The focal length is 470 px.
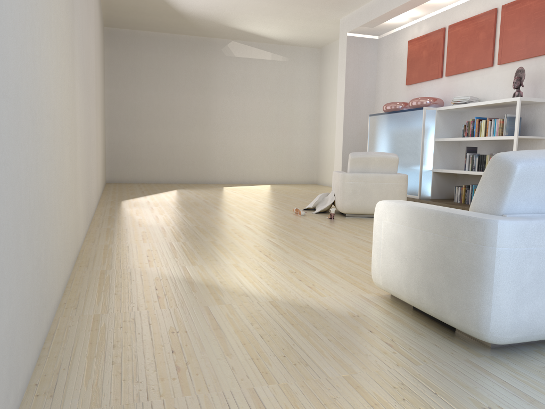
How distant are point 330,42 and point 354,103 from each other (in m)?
2.91

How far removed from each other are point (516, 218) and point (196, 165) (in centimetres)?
1038

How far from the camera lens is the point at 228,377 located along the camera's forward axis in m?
1.70

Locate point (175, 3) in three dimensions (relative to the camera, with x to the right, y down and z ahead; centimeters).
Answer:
(-183, -381, 895)

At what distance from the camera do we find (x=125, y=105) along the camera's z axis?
11142mm

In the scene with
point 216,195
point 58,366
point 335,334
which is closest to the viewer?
point 58,366

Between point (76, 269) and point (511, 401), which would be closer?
point (511, 401)

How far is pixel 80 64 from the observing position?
392 centimetres

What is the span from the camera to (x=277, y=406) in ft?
4.97

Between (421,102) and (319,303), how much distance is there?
5671 mm

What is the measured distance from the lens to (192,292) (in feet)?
8.92

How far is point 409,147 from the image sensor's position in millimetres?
7483

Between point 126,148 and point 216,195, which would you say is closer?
point 216,195

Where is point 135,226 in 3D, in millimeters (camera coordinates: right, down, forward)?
(-1457, 229, 5018)

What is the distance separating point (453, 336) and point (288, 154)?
34.6 feet

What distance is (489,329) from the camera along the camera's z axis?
1906mm

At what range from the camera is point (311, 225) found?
213 inches

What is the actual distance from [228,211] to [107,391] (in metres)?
4.94

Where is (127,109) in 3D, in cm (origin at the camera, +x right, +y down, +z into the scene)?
(-343, -225, 1116)

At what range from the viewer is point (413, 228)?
2.32 metres

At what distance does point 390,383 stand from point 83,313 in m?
1.49

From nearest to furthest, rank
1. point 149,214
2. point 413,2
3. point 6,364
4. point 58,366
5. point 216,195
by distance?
point 6,364 < point 58,366 < point 149,214 < point 413,2 < point 216,195

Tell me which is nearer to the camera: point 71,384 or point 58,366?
point 71,384
